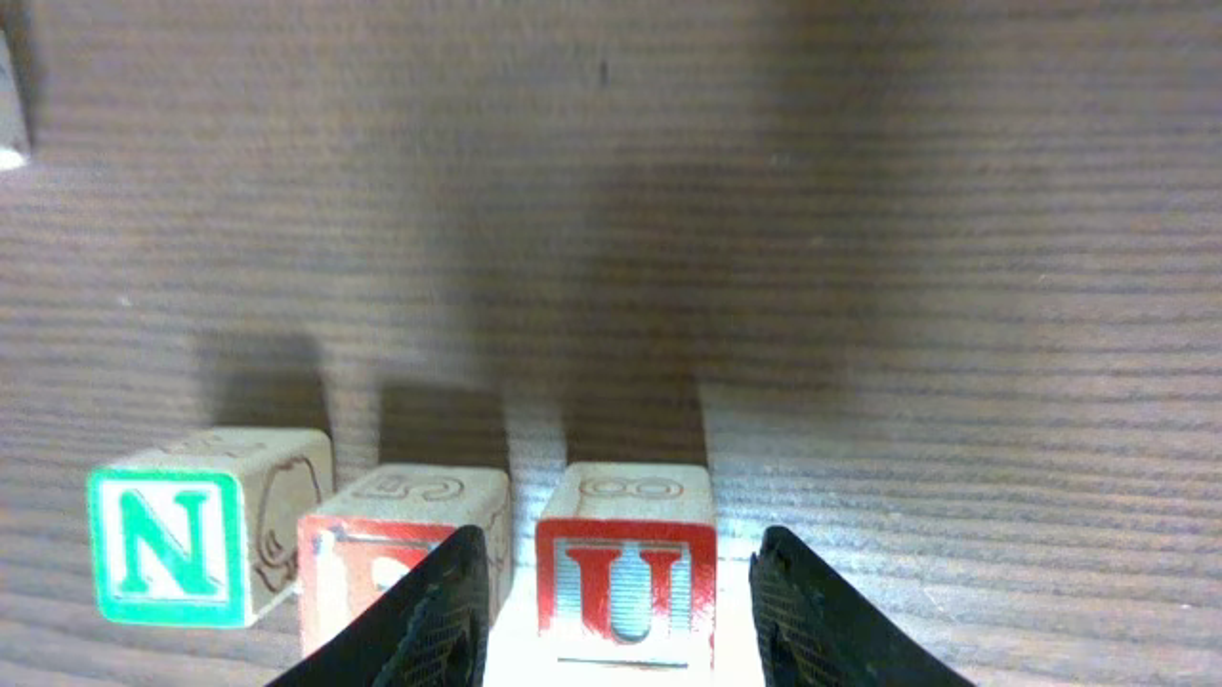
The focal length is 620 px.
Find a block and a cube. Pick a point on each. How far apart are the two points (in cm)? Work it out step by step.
Block: pixel (201, 502), depth ≈ 10.7 cm
Cube: pixel (625, 533), depth ≈ 9.5 cm
Gap across the image ≈ 7.4 cm
Depth gap = 10.7 - 9.5 = 1.2 cm
Distance = √(gap across the image² + depth gap²) = √(7.4² + 1.2²) = 7.5 cm
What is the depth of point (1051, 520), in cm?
12.3
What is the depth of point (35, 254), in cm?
13.8
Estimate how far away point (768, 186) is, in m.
0.121
